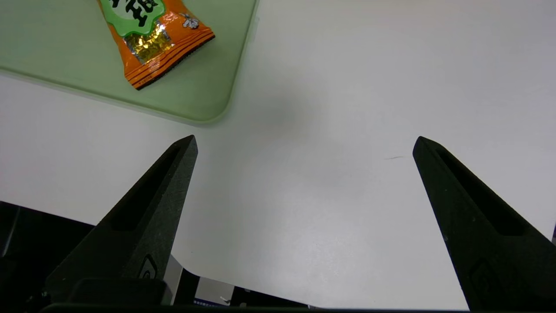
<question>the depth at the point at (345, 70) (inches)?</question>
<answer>Approx. 13.0 in.</answer>
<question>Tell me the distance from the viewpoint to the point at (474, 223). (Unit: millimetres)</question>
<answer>Approx. 77 mm.</answer>
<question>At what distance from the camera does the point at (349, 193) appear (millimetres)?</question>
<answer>Approx. 325 mm.</answer>
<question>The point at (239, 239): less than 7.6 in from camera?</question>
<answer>No.</answer>
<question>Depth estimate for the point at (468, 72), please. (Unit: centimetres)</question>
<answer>Approx. 33.3 cm.</answer>
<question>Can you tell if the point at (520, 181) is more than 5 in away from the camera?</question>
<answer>Yes.</answer>
